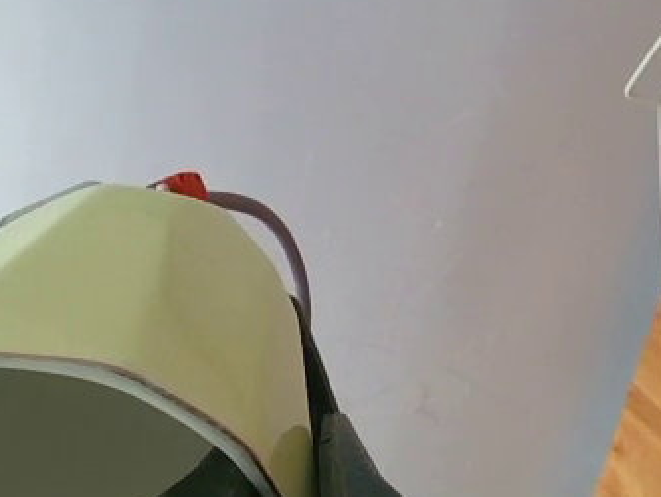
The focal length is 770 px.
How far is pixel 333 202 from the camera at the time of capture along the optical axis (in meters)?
0.76

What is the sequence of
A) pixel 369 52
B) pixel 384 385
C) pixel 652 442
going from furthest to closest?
1. pixel 384 385
2. pixel 369 52
3. pixel 652 442

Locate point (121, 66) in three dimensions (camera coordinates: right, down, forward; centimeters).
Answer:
(-19.6, -16.9, 74.4)

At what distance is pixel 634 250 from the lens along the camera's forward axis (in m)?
0.77

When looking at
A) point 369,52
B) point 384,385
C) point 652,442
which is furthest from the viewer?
point 384,385

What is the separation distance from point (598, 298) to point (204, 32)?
1.516 feet

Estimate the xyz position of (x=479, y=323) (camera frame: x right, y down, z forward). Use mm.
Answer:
(152, 77, 780)

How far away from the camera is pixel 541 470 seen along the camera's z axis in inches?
31.62

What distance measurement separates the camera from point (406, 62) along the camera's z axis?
2.435ft

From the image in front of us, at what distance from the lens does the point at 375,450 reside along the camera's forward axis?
80.0 cm

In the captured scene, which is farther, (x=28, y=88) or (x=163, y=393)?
(x=28, y=88)

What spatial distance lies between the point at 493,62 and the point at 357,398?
0.36m

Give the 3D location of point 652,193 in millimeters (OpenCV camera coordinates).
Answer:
(314, -53, 758)

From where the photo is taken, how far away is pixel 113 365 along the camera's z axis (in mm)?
96

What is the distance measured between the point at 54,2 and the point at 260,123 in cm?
21.8

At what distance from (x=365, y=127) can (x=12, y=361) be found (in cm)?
67.4

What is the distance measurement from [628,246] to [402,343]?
9.58 inches

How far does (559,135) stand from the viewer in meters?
0.75

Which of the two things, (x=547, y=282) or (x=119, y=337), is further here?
(x=547, y=282)

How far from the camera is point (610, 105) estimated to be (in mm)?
747

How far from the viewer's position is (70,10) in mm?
735

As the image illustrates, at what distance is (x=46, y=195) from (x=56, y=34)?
15.0 cm
